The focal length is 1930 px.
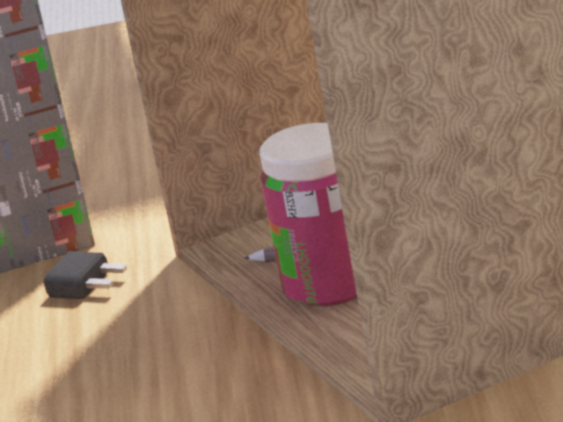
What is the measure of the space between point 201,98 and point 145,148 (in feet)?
0.77

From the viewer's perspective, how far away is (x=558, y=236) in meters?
1.12

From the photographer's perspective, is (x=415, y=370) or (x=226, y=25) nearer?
(x=415, y=370)

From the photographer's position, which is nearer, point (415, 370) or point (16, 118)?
point (415, 370)

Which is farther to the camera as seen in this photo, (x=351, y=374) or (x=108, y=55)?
(x=108, y=55)

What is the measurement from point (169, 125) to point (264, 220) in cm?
10.8

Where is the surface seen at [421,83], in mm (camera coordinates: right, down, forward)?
(76, -70, 1048)

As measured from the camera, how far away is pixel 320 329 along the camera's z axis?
1.22 metres

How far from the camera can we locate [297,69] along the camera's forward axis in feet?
4.44

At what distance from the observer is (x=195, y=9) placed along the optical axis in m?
1.30

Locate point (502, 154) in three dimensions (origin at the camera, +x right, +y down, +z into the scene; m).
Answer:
(0.125, -0.032, 1.088)

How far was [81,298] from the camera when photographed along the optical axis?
1327mm

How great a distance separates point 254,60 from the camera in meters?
1.34

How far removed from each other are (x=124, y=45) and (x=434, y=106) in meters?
0.77

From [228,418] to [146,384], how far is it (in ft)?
0.25

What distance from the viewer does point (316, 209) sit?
1210 mm

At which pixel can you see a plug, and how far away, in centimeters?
(80, 274), 132.4 centimeters

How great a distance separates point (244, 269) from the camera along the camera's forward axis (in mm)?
1314
